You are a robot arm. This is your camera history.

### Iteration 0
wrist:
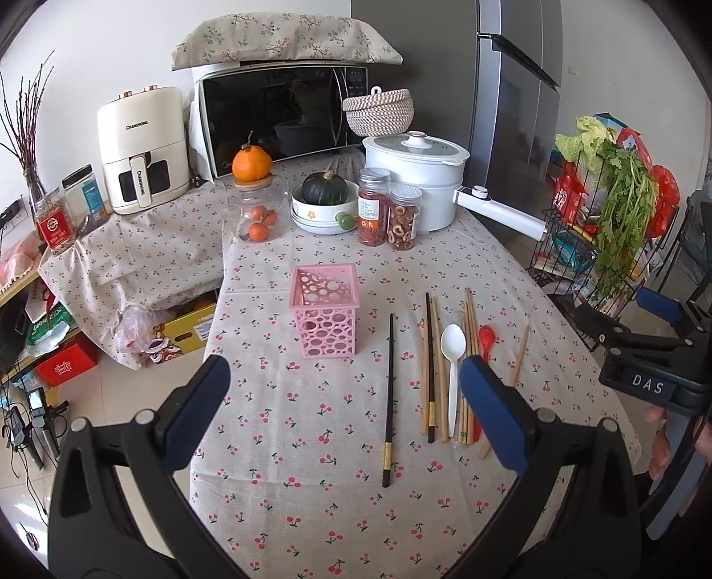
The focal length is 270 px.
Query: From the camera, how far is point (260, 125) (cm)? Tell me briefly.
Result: Maybe 54.1 cm.
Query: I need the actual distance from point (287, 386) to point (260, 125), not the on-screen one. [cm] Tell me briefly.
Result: Close to 55.1 cm.
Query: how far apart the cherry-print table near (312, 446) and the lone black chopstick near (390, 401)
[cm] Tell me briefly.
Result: roughly 10.3 cm
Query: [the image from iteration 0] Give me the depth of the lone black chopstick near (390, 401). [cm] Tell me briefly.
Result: Looks like 29.4 cm.
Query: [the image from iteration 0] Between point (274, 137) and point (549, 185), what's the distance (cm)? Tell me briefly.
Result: Approximately 243.6 cm.

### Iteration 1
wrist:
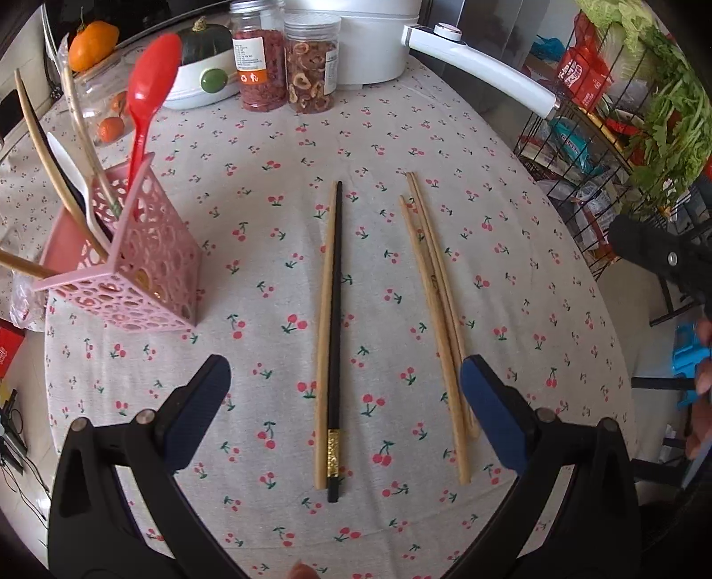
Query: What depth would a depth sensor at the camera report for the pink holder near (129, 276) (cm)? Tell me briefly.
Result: Depth: 9.8 cm.
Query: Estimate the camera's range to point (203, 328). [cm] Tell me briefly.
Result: 17.2 cm, roughly.
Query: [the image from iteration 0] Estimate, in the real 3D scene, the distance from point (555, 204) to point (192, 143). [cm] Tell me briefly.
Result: 87.5 cm

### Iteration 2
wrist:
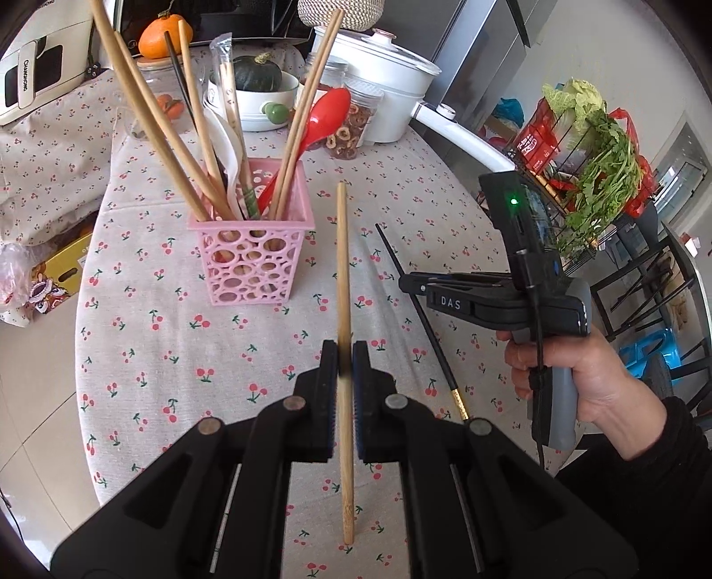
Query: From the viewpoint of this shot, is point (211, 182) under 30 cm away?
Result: yes
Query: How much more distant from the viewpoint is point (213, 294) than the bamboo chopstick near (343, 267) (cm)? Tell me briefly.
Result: Approximately 5.3 cm.
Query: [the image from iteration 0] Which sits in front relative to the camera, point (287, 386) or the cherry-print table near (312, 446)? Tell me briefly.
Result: I'd say the cherry-print table near (312, 446).
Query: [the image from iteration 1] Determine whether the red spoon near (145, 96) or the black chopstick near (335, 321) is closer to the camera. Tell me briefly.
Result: It looks like the red spoon is nearer.
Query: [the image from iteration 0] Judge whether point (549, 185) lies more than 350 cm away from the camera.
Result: no
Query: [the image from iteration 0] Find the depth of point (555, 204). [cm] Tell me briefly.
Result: About 46.5 cm.
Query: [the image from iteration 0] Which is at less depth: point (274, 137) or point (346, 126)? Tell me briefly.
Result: The nearer one is point (274, 137).
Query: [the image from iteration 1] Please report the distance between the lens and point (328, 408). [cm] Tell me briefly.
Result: Looks like 15.4 cm.
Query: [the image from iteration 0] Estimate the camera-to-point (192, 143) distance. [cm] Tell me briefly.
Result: Estimated at 54.6 cm.
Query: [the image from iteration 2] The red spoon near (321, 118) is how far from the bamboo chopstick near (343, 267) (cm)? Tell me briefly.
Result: Roughly 11.0 cm.
